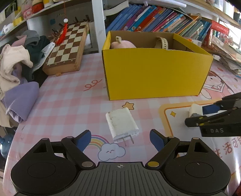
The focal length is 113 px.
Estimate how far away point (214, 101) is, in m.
0.23
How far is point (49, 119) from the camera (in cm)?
21.9
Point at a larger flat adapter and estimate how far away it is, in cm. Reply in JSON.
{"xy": [122, 123], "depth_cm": 17.7}
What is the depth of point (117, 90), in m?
0.23
